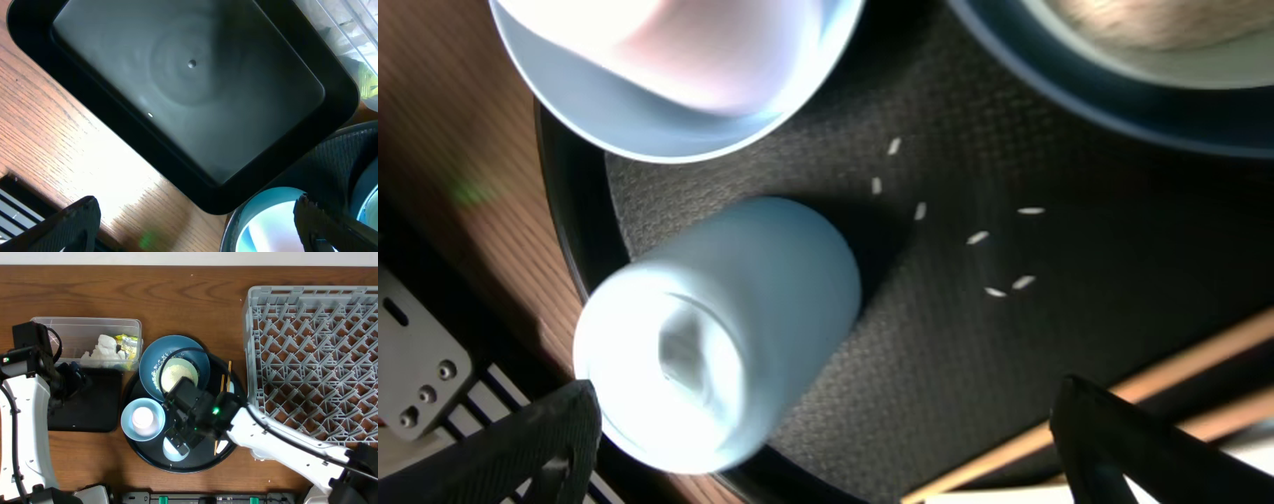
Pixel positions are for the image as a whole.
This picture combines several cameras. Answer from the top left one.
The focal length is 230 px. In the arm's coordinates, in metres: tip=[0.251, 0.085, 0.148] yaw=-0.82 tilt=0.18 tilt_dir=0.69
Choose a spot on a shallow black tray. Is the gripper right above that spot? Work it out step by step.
Shallow black tray: pixel (181, 83)
Going straight down, the gripper lands at: (195, 117)
Error right in the picture ≈ -0.015 m
Error up in the picture ≈ 0.036 m
Picture right, in the arm's axes = (cos(yaw), sin(yaw)) = (cos(-0.82), sin(-0.82)) = (0.682, -0.731)
Picture up, in the arm's axes = (-sin(yaw), cos(yaw)) = (0.731, 0.682)
Move = error right · picture right + error up · picture up = -0.015 · (0.682, -0.731) + 0.036 · (0.731, 0.682) = (0.016, 0.036) m
Target = tip + move = (0.251, 0.085) + (0.016, 0.036) = (0.267, 0.121) m
Length of the move = √(0.016² + 0.036²) = 0.039 m
Lined up (within 0.02 m)? 0.039 ≥ 0.02, so no
